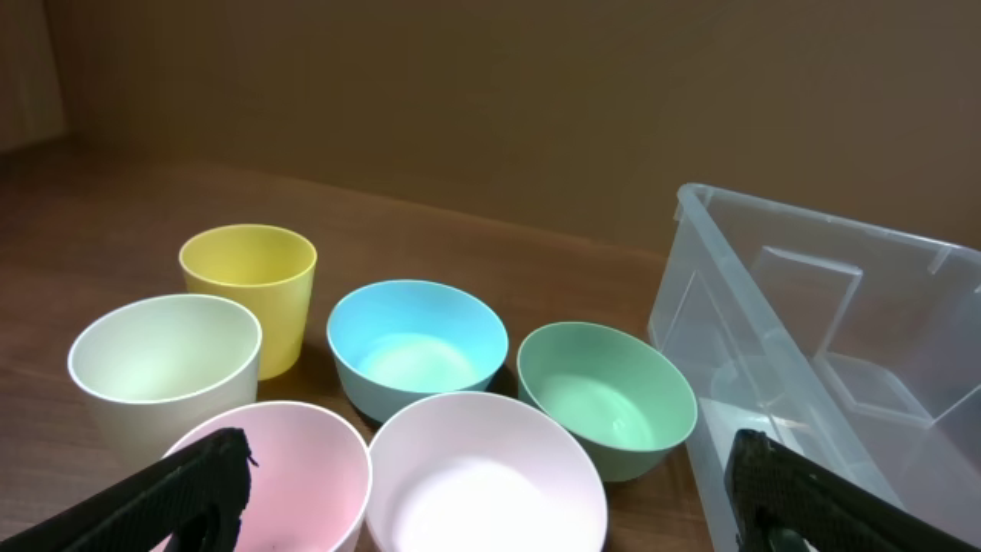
In the photo, the pink bowl seen at (311, 476) is found to the left of the gripper.
With respect to the gripper tips, the lateral displacement of the blue bowl seen at (417, 336) is 5.8 centimetres left.
From the hand's current position, the yellow cup is to the left.
The fingertips would draw even with the pink bowl seen at (311, 476) after a forward move of 8.7 centimetres.
The forward distance from the fingertips along the approach axis to the blue bowl seen at (417, 336) is 25.7 centimetres.
In the pointing direction, the distance still to close between the jaws and the yellow cup is 23.4 centimetres.
